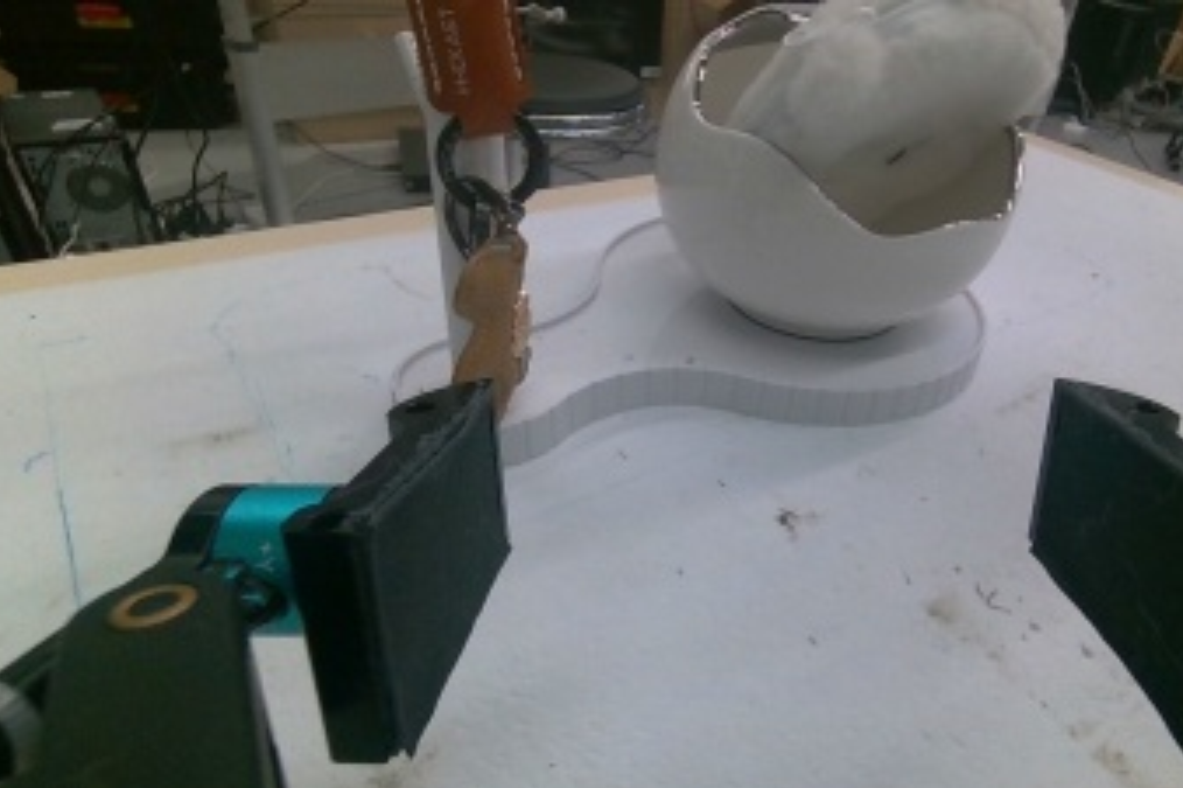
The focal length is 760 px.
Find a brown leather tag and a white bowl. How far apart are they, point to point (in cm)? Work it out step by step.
Brown leather tag: at (470, 43), depth ≈ 17.3 cm
White bowl: at (831, 278), depth ≈ 25.2 cm
Gap across the image ≈ 10.4 cm
Depth gap = 25.2 - 17.3 = 7.9 cm
Distance = √(gap across the image² + depth gap²) = √(10.4² + 7.9²) = 13.1 cm
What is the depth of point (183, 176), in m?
1.750
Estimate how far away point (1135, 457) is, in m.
0.086
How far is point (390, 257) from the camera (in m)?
0.342
